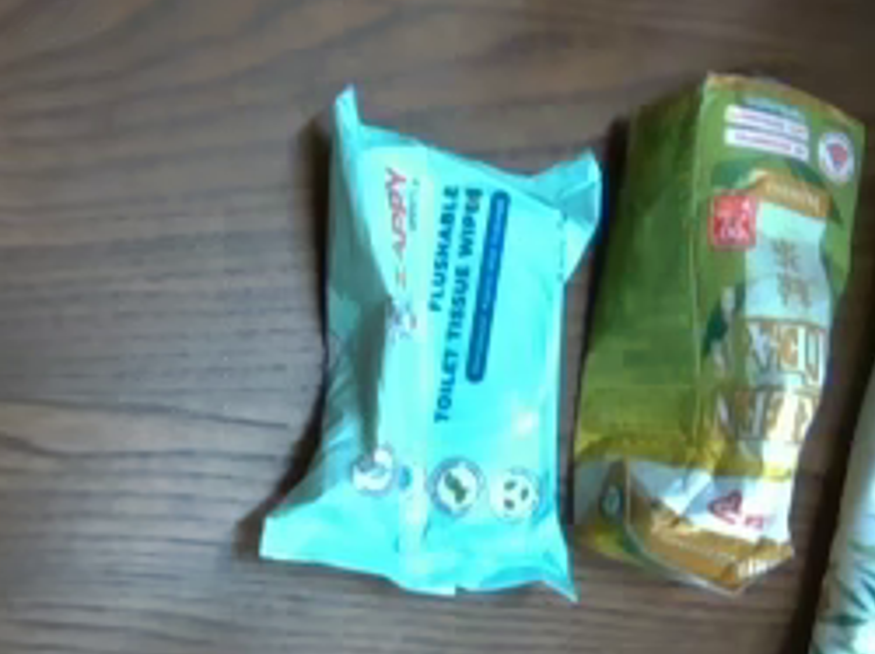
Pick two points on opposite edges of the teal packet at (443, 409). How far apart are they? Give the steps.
Physical size ≈ 11.0 cm
Endpoints: (413, 590), (484, 166)
Apparent size = √((484 - 413)² + (590 - 166)²) = 430 px
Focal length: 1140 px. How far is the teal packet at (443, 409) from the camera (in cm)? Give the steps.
Distance from the camera = focal length × physical size / apparent size = 1140 × 11.0 / 430 = 29.2 cm
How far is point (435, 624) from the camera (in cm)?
31.1
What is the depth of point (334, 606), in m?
0.305
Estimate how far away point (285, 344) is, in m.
0.311
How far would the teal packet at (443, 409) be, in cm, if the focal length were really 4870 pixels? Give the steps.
Distance from the camera = focal length × physical size / apparent size = 4870 × 11.0 / 430 = 124.6 cm
